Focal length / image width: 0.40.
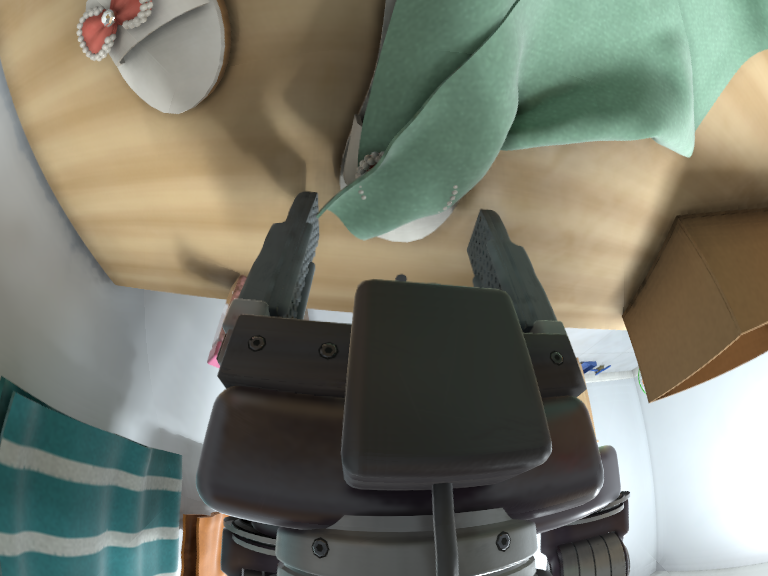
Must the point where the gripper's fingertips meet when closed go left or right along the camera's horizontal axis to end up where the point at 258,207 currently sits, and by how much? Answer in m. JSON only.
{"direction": "left", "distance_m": 0.082}

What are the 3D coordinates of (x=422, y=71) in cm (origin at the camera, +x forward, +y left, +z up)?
(8.1, -1.2, 7.0)

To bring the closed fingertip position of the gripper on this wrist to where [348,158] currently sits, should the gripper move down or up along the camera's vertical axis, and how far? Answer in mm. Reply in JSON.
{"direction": "up", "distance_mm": 22}

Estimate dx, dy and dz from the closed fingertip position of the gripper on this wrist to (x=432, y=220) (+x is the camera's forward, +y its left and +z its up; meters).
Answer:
(0.005, -0.019, 0.002)

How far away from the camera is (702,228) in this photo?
0.132m

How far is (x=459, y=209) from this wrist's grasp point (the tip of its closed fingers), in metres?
0.039

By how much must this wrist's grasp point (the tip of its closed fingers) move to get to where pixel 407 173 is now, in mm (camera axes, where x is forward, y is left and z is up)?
(-48, -2, 8)

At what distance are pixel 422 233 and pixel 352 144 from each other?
6.8 centimetres

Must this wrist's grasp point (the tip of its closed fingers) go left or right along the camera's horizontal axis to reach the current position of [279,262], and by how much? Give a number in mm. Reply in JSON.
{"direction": "left", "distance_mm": 44}

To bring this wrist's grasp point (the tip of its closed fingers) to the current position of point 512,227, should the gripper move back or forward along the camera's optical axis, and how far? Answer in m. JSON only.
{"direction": "forward", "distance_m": 0.020}

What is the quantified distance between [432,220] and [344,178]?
5.3 centimetres

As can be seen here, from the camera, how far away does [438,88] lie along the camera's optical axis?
0.267ft

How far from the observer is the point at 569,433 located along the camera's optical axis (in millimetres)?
57

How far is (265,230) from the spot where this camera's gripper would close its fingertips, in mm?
87

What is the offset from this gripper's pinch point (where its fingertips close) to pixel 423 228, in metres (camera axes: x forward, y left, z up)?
(0.010, -0.015, -0.002)

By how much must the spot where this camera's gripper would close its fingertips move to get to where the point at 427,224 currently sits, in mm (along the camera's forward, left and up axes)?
(8, -17, 0)

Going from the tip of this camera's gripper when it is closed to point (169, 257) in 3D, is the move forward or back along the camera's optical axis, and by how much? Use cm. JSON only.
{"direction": "forward", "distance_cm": 4.8}

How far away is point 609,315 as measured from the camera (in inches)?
10.14

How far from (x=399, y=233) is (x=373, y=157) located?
0.067 metres

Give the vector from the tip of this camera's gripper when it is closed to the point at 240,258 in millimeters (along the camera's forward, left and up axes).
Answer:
(50, 111, -13)
